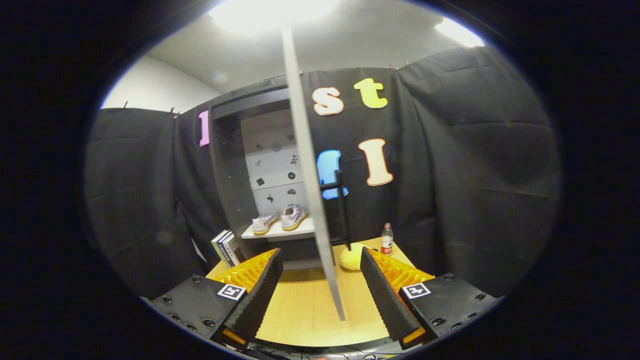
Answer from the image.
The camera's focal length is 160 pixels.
What is the distance between the camera and the point at x=343, y=263? A rough figure will do. Answer: 70 centimeters
How far off is the pale shelf at x=280, y=233 from whoever took this picture? A rough figure will do. Answer: 59 centimeters
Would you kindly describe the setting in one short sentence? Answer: It is an indoor space with a wooden table surrounded by black curtains decorated with colourful letters.
Measure how far the point at x=435, y=220 and the light wooden tabletop at x=310, y=305 are from each other. A rough figure will do. Answer: 90 centimeters
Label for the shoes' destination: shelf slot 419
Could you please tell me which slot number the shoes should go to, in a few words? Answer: Shelf slot 419
What's the z-distance of the point at x=370, y=86 from the camera? A rough figure will do. Answer: 84 centimeters
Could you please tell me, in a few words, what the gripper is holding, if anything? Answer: Nothing; its jaws are open.
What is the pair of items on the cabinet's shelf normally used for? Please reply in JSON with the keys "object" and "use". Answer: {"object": "shoes", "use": "worn on the feet for walking"}
